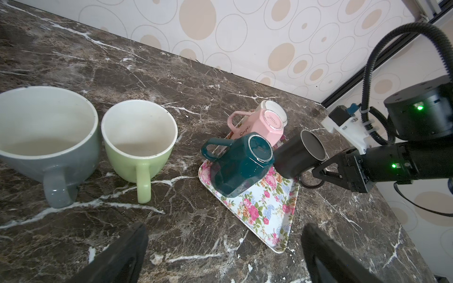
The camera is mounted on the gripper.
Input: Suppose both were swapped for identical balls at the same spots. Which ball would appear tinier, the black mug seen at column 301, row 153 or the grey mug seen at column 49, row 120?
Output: the black mug
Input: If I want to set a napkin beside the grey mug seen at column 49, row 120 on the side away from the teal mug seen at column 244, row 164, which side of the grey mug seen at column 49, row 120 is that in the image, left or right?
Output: left
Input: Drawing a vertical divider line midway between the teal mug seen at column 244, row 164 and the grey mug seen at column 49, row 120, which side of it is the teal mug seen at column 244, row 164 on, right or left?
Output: right
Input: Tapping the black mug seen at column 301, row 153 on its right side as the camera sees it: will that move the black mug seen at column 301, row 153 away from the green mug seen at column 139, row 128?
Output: no
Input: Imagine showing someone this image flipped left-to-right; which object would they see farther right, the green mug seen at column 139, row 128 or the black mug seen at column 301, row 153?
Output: the green mug
